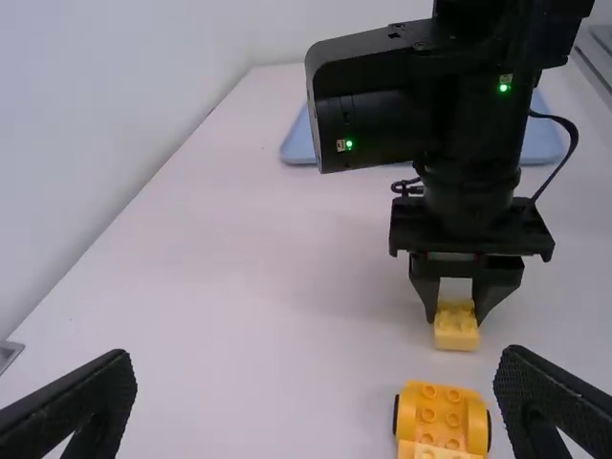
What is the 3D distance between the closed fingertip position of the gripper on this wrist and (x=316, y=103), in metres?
0.136

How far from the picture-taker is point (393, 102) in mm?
189

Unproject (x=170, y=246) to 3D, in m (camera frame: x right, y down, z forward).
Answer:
(-0.177, 0.016, 0.458)

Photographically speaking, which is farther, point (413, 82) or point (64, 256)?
point (64, 256)

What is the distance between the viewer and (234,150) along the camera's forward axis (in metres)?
0.615

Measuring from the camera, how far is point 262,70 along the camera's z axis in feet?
2.959

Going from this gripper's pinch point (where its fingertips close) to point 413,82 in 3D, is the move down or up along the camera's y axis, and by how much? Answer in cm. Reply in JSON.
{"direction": "up", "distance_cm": 11.0}

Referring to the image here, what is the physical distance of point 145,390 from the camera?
0.318 m

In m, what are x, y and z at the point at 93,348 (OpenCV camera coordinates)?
(-0.215, 0.112, 0.360)

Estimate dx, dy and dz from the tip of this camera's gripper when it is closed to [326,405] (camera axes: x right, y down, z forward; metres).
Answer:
(0.009, 0.098, 0.191)

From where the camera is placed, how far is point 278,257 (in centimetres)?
41.5

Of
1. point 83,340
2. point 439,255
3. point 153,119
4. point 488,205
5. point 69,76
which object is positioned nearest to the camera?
point 488,205

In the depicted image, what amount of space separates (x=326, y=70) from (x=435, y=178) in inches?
3.70

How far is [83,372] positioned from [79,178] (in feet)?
1.639

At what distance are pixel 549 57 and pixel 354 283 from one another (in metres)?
0.250

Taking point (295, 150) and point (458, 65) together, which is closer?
point (458, 65)

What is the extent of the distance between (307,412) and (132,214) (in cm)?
38.3

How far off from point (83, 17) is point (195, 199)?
0.895ft

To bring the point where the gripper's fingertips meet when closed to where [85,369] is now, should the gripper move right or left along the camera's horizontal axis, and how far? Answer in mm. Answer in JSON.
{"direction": "left", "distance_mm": 49}

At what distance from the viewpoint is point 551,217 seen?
1.299ft

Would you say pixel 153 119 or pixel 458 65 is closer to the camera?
pixel 458 65

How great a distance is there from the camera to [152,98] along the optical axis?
2.013ft

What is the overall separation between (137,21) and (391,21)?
0.507 m

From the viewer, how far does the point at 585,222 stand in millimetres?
384

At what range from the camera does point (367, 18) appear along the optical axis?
799 mm

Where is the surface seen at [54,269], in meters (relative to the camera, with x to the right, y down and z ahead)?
(-0.321, 0.045, 0.458)

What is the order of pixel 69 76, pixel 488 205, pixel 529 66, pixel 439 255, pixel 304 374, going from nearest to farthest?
pixel 529 66, pixel 488 205, pixel 439 255, pixel 304 374, pixel 69 76
